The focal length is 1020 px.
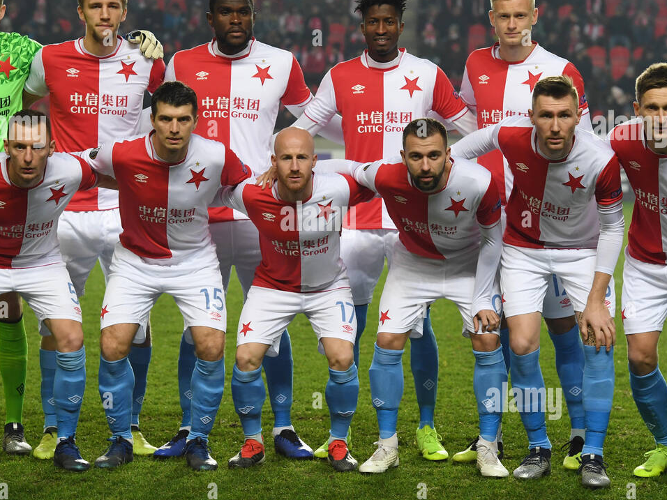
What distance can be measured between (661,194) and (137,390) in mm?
2884

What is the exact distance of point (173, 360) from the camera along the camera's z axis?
24.6 feet

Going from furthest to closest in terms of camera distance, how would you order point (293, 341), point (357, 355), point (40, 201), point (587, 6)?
1. point (587, 6)
2. point (293, 341)
3. point (357, 355)
4. point (40, 201)

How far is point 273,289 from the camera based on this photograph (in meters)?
5.13

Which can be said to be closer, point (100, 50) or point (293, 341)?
point (100, 50)

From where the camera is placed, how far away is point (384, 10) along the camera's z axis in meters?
5.44

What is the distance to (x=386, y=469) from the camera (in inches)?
199

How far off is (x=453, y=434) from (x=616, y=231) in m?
1.57

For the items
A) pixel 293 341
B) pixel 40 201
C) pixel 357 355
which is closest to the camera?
pixel 40 201

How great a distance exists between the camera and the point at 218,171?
16.5 ft

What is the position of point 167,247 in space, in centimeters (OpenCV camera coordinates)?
(-84, -1, 510)

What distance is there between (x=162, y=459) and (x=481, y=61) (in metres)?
2.74

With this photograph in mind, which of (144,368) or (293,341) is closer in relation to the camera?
(144,368)

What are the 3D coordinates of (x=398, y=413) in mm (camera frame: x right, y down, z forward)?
(396, 992, 6188)

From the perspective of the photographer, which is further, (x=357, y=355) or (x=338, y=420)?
(x=357, y=355)

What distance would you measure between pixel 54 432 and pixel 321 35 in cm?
1553

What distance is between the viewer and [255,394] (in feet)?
16.6

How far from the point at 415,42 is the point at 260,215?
16.8 m

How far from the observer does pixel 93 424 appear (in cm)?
581

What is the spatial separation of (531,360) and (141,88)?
8.29 feet

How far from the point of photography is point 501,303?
5153mm

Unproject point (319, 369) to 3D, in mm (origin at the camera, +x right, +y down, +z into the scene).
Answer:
(-102, 851, 7220)

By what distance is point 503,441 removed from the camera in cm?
558
